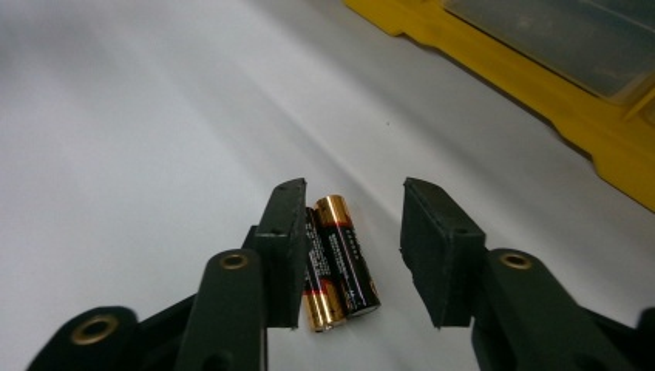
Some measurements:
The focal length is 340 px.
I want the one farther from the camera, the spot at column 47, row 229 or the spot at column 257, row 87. The spot at column 257, row 87.
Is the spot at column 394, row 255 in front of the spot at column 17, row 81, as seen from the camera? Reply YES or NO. YES.
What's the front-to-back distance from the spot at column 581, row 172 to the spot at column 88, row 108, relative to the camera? Approximately 35 mm.
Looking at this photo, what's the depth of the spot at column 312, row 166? Approximately 168 mm.
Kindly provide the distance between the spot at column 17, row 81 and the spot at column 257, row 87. Approximately 153 mm.
